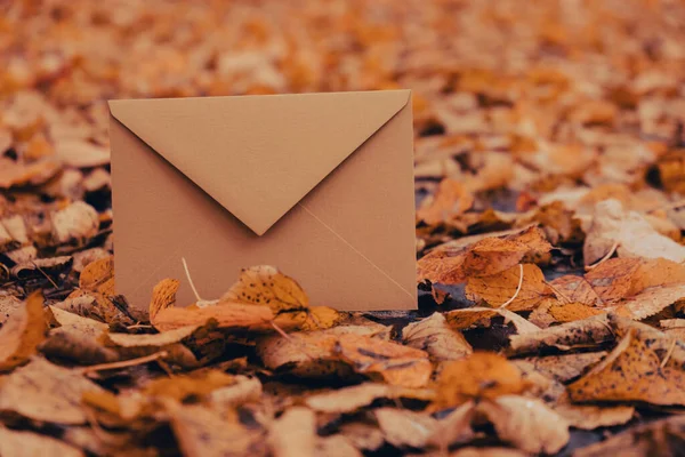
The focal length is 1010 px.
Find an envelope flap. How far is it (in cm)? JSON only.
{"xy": [258, 143], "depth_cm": 54.2}
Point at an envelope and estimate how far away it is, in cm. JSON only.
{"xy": [267, 195], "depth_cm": 53.9}
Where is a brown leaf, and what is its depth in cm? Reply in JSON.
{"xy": [482, 256], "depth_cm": 56.7}
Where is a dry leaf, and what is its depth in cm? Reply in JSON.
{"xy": [362, 397], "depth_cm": 45.1}
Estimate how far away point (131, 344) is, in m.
0.476
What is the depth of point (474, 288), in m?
0.566
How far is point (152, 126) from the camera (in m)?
0.547
